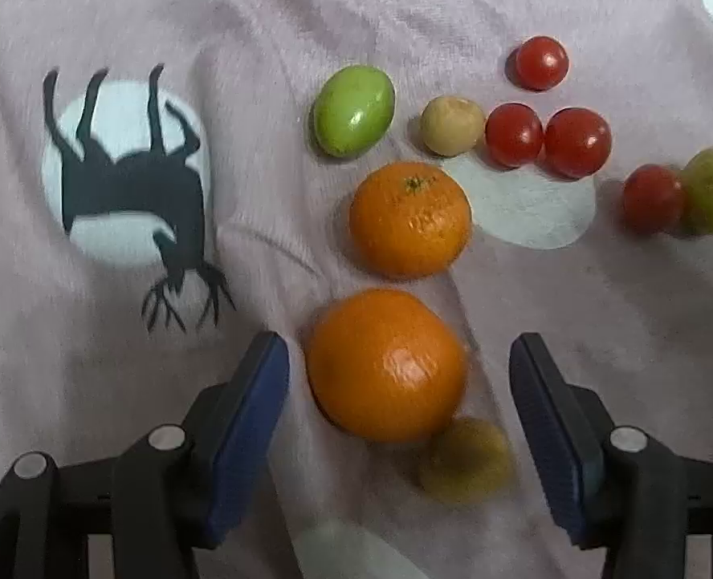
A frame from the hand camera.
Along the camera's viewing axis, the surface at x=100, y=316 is 16.3 cm out.
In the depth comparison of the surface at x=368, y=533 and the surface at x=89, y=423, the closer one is the surface at x=368, y=533.
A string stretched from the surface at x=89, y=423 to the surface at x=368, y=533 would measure 9.7 cm.
